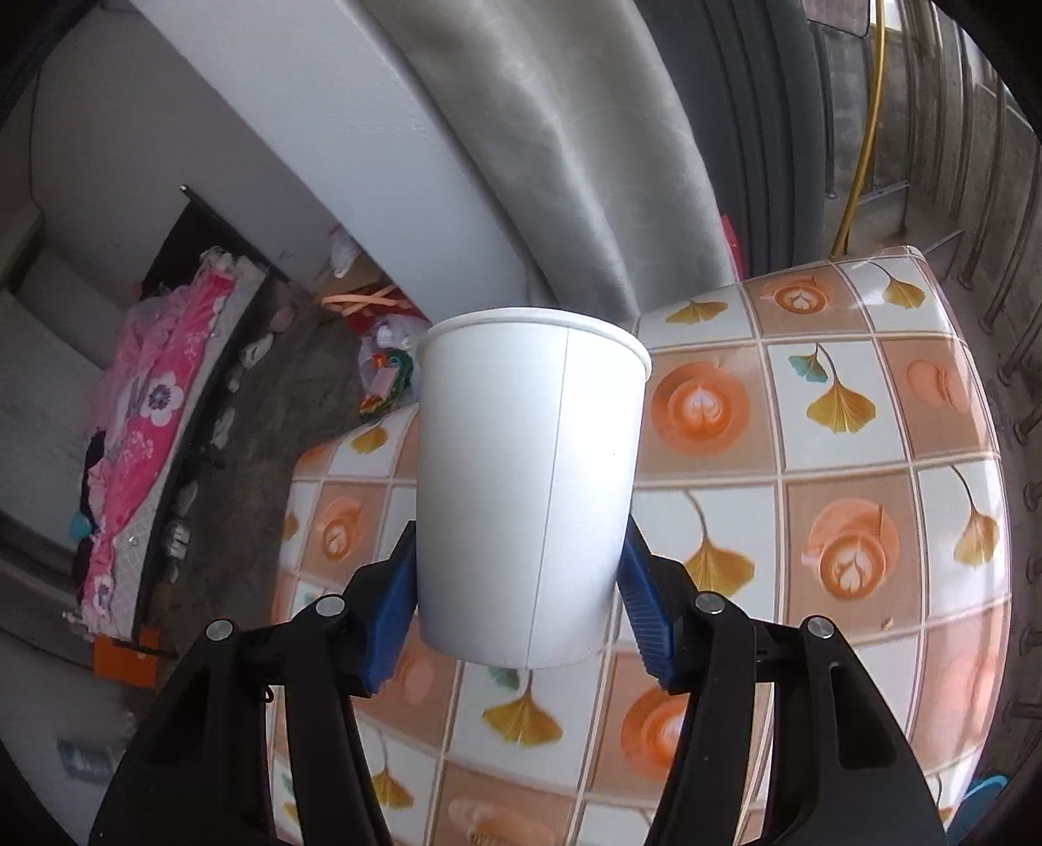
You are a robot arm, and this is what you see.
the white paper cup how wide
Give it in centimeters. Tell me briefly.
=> About 5.5 centimeters across.
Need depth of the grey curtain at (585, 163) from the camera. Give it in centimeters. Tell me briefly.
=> 43.0 centimeters from the camera.
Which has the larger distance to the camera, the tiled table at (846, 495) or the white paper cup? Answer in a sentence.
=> The more distant is the tiled table.
